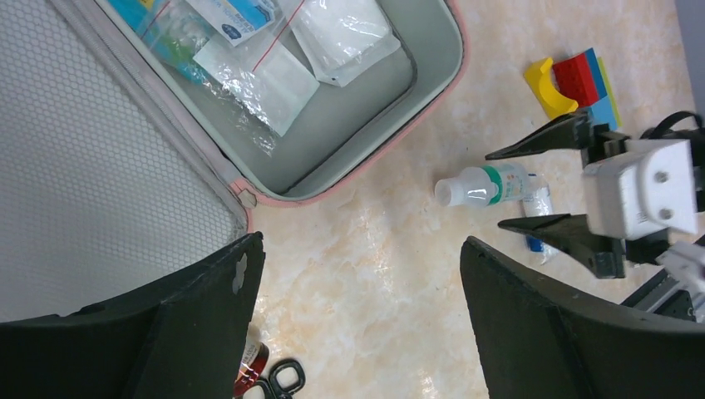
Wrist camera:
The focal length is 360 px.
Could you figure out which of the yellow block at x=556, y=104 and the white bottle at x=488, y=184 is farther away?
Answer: the yellow block
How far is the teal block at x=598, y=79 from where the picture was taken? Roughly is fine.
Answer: 18 inches
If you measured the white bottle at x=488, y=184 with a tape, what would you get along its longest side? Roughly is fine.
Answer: 4 inches
